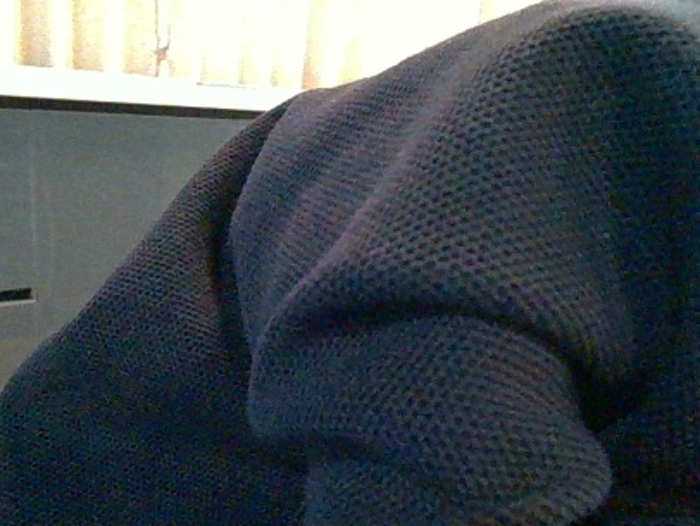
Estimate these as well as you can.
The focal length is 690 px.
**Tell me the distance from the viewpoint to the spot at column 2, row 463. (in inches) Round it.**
4 in

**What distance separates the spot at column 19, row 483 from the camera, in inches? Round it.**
4 in

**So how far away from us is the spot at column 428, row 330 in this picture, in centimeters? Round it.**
6 cm

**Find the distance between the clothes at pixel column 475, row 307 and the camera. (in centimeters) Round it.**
6 cm

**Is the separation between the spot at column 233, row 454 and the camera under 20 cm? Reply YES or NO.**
YES

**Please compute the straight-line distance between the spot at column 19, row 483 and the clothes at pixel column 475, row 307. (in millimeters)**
79 mm

